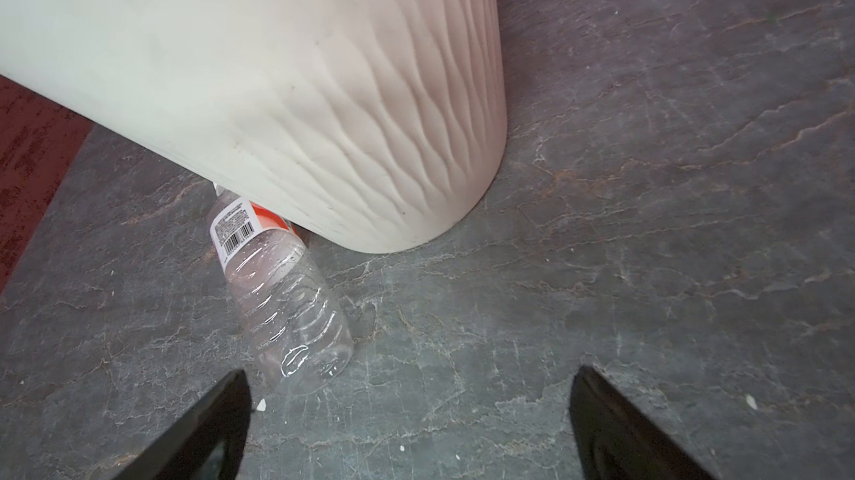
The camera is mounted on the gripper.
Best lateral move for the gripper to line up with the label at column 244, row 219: left.
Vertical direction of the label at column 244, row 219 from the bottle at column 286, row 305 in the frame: up
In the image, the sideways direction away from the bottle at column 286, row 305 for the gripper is right.
